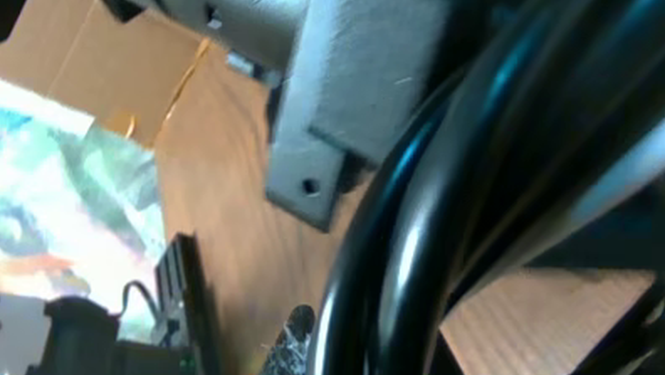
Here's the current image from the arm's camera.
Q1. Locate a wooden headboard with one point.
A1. I can't tell, because I don't see any wooden headboard.

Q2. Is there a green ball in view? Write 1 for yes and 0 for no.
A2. 0

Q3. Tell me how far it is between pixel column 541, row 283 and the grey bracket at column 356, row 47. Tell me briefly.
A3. Looks like 23.9cm.

